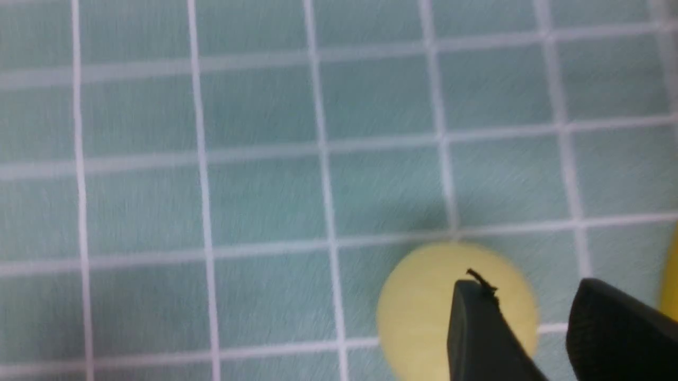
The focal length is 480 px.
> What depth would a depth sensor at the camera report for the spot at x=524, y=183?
approximately 0.197 m
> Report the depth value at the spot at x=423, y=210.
approximately 0.197 m
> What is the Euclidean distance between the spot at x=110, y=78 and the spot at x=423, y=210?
approximately 0.145 m
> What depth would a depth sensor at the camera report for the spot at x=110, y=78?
approximately 0.207 m
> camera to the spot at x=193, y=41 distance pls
approximately 0.209 m
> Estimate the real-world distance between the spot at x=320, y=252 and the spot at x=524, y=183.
approximately 0.088 m
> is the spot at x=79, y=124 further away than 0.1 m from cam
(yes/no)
yes
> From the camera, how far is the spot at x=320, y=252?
approximately 0.195 m
